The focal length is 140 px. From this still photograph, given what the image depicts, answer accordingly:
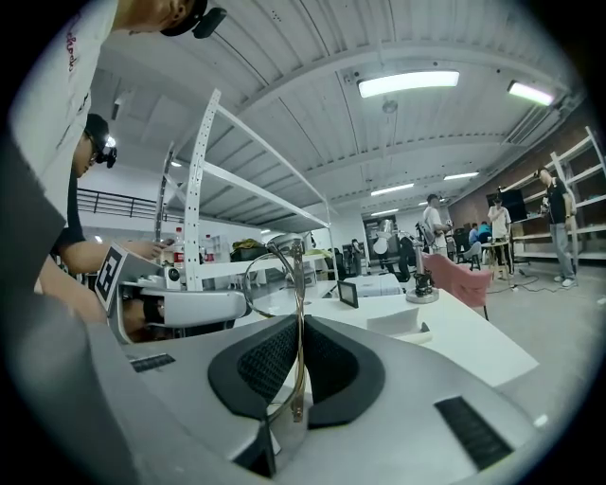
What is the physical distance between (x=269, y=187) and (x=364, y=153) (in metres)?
2.156

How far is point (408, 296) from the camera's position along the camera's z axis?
518 mm

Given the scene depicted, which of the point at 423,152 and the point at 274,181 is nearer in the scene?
the point at 274,181

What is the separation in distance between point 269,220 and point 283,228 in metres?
0.423

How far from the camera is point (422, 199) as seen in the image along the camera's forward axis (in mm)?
3964

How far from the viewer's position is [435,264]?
1.143 m

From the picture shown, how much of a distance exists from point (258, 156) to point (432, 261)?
192.5cm

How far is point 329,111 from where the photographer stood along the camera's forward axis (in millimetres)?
1549

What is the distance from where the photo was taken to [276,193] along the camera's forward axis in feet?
5.706

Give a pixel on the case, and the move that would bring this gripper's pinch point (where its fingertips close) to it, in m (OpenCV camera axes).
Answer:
[399, 326], offset (0.284, 0.192, 0.226)

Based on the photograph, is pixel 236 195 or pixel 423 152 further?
pixel 423 152

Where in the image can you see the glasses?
(276, 276)

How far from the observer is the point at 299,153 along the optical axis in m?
2.427

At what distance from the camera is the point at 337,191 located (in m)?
4.225

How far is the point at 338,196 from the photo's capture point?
15.018 ft

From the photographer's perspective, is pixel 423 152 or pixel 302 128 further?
pixel 423 152

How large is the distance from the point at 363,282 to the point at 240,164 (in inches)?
66.39

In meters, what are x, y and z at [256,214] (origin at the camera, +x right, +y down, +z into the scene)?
(-0.419, -0.241, 1.218)

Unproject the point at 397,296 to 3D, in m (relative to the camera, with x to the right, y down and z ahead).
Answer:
(0.455, 0.268, 0.597)
